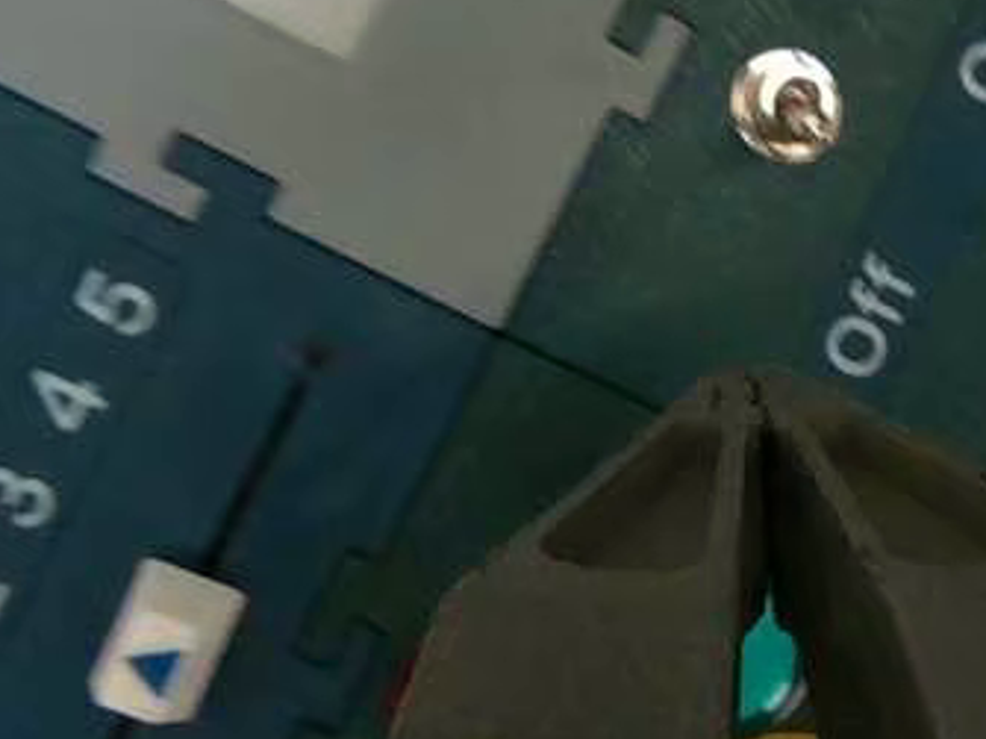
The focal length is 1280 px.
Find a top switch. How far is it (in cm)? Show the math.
Position in the image: (787, 104)
Edges: (785, 48), (785, 163)
Apparent size = 163 − 48 = 115 px
True size ≈ 1.7 cm
Depth = focal length × true size / apparent size = 1280 × 1.7 / 115 = 18.9 cm
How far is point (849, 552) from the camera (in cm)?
9.4
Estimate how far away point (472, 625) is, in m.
0.08
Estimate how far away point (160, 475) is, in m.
0.18
